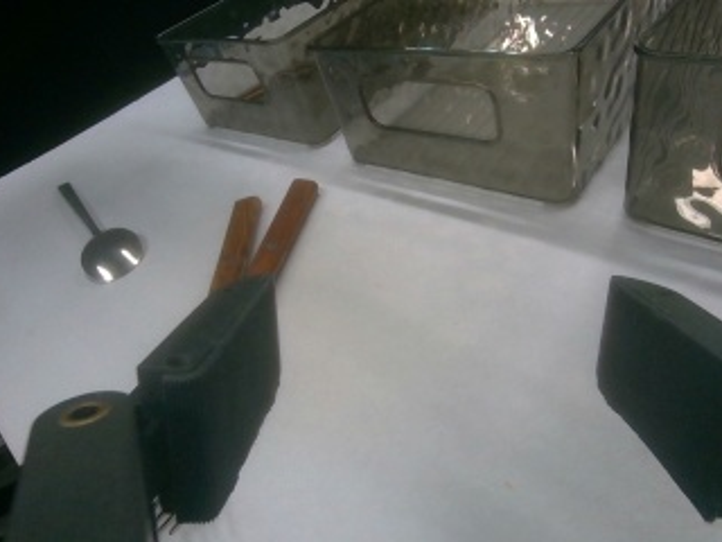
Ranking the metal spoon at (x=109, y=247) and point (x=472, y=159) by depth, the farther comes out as the metal spoon at (x=109, y=247).
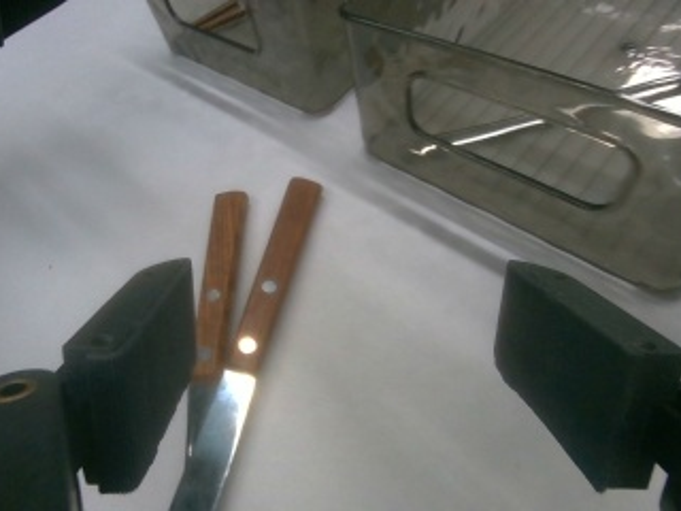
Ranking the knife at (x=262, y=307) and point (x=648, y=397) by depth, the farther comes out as the knife at (x=262, y=307).
